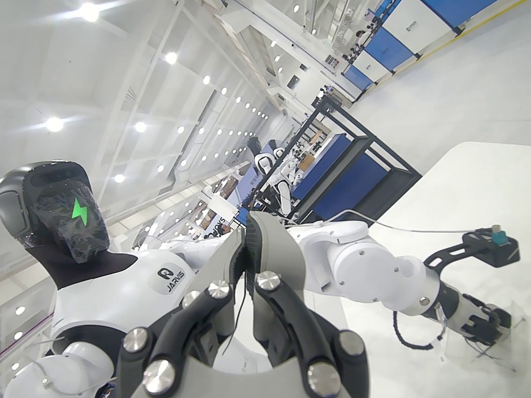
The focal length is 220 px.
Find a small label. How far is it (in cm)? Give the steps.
Pixel: (167, 277)
Edges: (156, 269), (176, 286)
Apparent span = sqrt((176 - 156)^2 + (286 - 269)^2) = 26 px
Actual span ≈ 5.9 cm
Depth = focal length * actual span / apparent span = 220 * 5.9 / 26 = 49.9 cm
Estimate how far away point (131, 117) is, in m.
4.285
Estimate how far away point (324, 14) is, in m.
5.457
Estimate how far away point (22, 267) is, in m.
3.913
